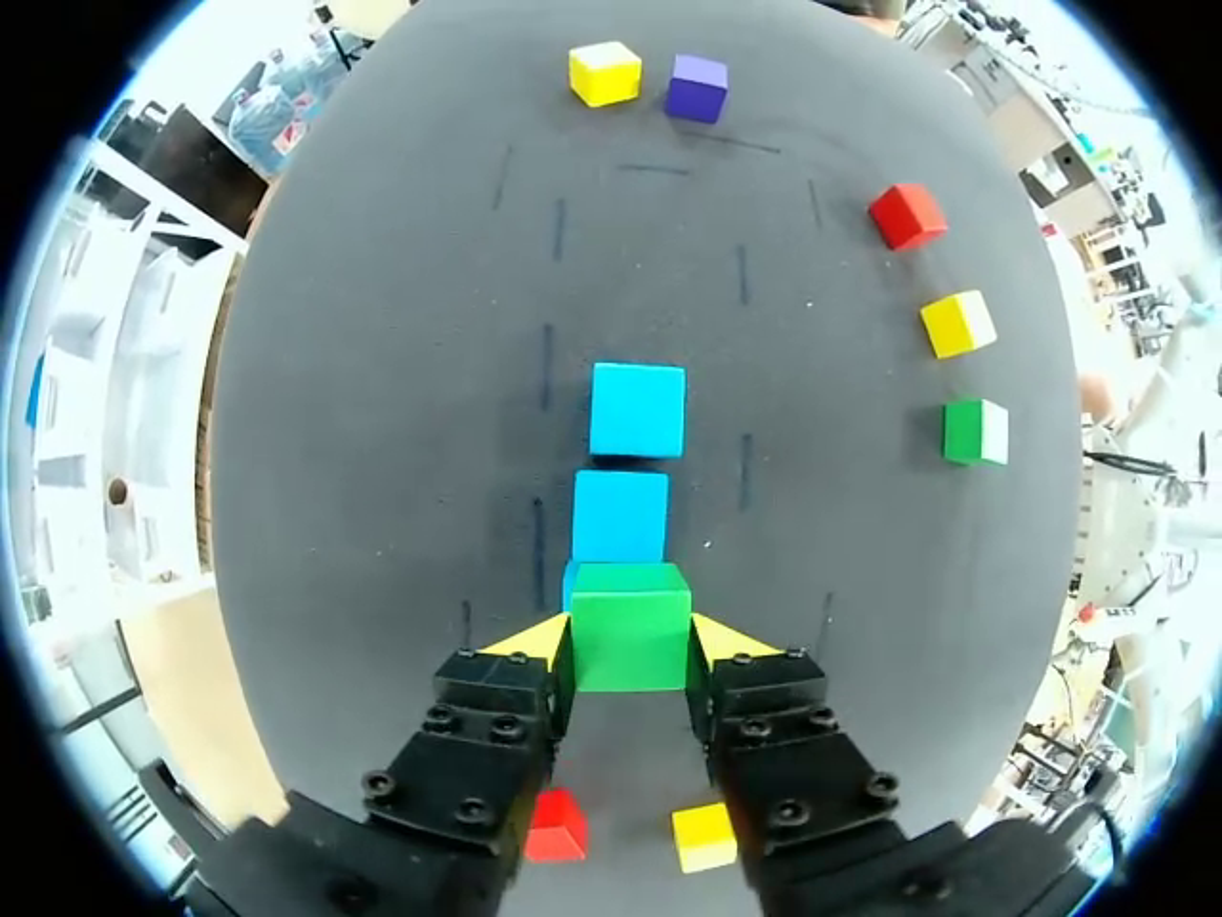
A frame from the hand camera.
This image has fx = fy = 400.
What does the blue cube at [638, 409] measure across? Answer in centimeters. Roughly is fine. 3 centimeters
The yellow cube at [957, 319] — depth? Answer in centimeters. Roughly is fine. 14 centimeters
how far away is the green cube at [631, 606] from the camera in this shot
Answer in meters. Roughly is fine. 0.10 meters
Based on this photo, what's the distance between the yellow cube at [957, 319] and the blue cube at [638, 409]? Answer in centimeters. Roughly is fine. 18 centimeters
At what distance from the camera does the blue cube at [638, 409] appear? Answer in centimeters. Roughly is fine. 13 centimeters
